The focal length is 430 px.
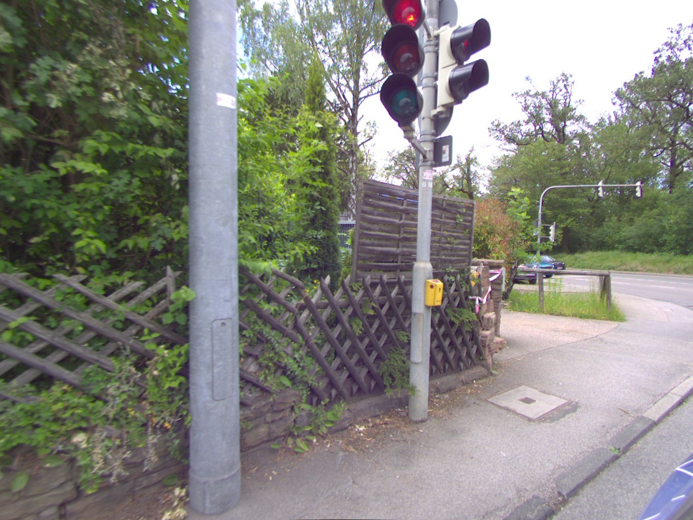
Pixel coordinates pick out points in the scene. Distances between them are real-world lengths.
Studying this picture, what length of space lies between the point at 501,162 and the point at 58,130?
185ft

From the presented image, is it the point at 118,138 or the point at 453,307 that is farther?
the point at 453,307

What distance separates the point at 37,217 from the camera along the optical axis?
2175 mm

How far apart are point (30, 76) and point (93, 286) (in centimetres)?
99

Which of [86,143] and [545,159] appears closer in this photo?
[86,143]

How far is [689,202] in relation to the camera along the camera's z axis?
122 ft

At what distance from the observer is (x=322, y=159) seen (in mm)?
4603

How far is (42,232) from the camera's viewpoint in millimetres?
2222

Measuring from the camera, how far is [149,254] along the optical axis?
2.59 metres

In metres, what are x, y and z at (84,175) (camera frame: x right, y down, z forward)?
(-1.46, -0.45, 2.38)

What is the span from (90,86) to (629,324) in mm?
9551

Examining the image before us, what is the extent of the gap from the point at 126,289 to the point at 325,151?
2955mm

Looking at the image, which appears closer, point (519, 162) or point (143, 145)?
point (143, 145)

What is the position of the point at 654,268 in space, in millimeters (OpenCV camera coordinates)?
(23807, 641, 33333)

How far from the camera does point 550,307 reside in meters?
9.72

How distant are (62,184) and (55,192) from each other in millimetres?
88

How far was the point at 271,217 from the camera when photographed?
11.6 ft

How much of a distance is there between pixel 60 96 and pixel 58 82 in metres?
0.25

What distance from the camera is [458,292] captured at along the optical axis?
444 centimetres

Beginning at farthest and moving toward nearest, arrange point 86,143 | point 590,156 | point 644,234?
point 590,156 → point 644,234 → point 86,143

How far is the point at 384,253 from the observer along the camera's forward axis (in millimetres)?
3774

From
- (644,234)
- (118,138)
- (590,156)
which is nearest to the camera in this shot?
(118,138)

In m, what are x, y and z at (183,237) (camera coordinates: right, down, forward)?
(-1.95, -0.26, 5.13)
